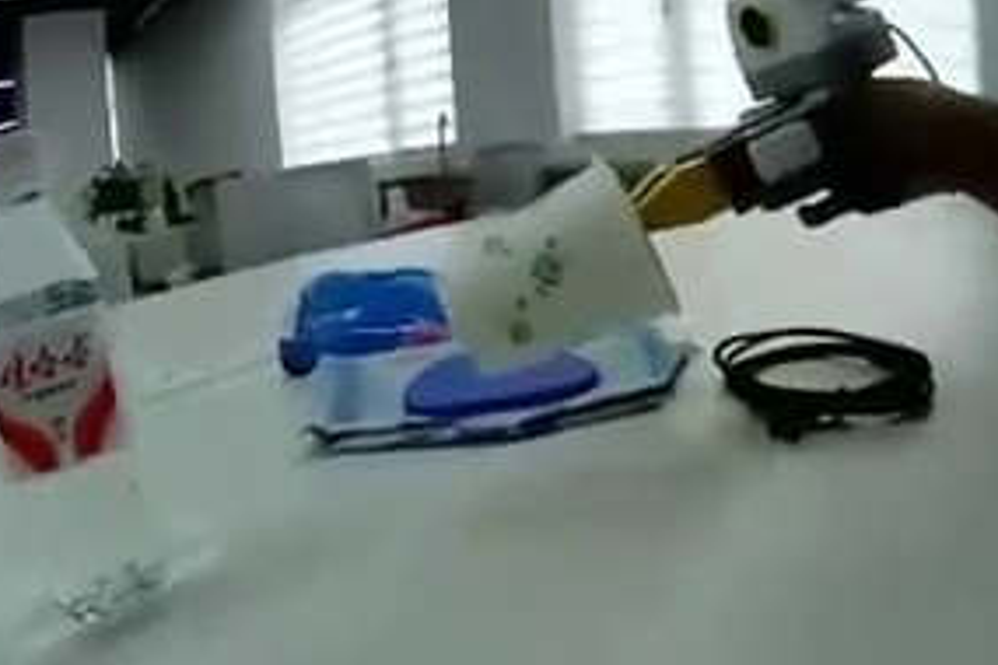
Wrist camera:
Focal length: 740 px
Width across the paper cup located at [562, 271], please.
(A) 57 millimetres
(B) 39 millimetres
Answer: A
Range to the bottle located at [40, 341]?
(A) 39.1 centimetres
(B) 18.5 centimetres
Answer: B
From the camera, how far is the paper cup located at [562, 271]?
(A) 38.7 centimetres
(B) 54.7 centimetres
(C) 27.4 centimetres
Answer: C
